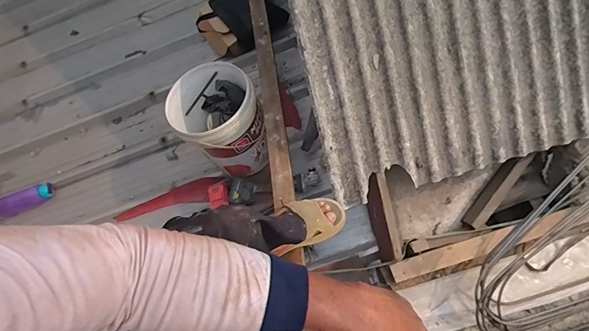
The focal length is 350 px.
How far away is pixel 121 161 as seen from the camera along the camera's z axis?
62.57 inches

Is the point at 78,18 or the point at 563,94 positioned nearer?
the point at 563,94

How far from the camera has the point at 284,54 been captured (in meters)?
1.648

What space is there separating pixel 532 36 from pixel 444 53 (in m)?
0.295

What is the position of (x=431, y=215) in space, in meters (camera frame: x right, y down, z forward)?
(0.497, 0.182, 1.275)

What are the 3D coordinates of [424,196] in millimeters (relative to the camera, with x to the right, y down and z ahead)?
(466, 111, 1263)

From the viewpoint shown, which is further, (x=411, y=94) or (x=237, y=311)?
(x=411, y=94)

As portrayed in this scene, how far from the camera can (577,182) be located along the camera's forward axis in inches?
45.17

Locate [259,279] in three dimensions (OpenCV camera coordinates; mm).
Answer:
(-34, 110, 340)

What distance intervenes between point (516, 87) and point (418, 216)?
1.703 ft

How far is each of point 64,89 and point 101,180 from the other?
0.547 meters

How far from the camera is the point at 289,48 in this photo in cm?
165.9

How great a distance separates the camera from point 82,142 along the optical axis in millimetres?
1632

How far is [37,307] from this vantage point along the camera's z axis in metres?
0.238

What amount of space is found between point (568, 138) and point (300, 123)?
3.103 ft

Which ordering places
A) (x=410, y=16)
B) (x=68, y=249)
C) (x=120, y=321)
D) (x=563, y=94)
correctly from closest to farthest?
(x=68, y=249)
(x=120, y=321)
(x=410, y=16)
(x=563, y=94)

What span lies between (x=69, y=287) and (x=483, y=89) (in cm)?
114.0

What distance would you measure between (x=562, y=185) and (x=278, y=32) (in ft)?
4.160

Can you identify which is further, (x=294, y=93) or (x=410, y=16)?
(x=294, y=93)

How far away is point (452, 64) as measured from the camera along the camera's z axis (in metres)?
1.039

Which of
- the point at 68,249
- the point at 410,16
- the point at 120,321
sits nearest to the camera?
the point at 68,249

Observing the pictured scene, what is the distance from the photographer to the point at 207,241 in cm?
36.0

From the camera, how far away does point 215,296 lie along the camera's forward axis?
1.078 ft
